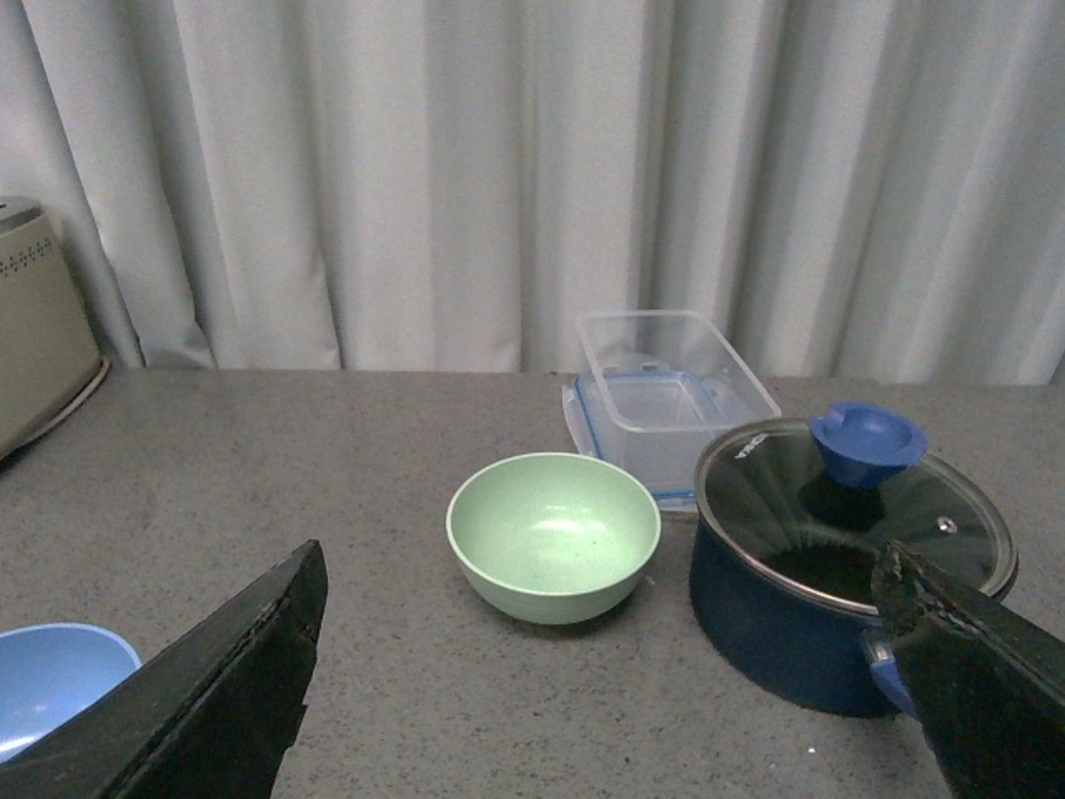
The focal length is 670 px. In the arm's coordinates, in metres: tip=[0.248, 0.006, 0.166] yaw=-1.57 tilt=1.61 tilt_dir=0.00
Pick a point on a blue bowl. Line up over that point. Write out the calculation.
Blue bowl: pixel (57, 666)
Where the gripper would land: below the picture
Error right in the picture ≈ -0.269 m
Error up in the picture ≈ 0.169 m
Picture right, in the arm's axes = (cos(yaw), sin(yaw)) = (cos(-1.57), sin(-1.57)) = (0.001, -1.000)
Picture up, in the arm's axes = (-sin(yaw), cos(yaw)) = (1.000, 0.001)
Move = error right × picture right + error up × picture up = -0.269 × (0.001, -1.000) + 0.169 × (1.000, 0.001) = (0.169, 0.269) m
Target = tip + move = (0.248, 0.006) + (0.169, 0.269) = (0.417, 0.275) m
Length of the move = √(0.169² + 0.269²) = 0.318 m
Lined up before the move (within 0.02 m)? 0.318 ≥ 0.02, so no
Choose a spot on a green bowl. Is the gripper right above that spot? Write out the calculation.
Green bowl: pixel (553, 531)
Where the gripper would land: below the picture
Error right in the picture ≈ 0.001 m
Error up in the picture ≈ 0.303 m
Picture right, in the arm's axes = (cos(yaw), sin(yaw)) = (cos(-1.57), sin(-1.57)) = (0.001, -1.000)
Picture up, in the arm's axes = (-sin(yaw), cos(yaw)) = (1.000, 0.001)
Move = error right × picture right + error up × picture up = 0.001 × (0.001, -1.000) + 0.303 × (1.000, 0.001) = (0.303, -0.001) m
Target = tip + move = (0.248, 0.006) + (0.303, -0.001) = (0.551, 0.005) m
Length of the move = √(0.303² + (-0.001)²) = 0.303 m
Lined up (within 0.02 m)? 0.303 ≥ 0.02, so no
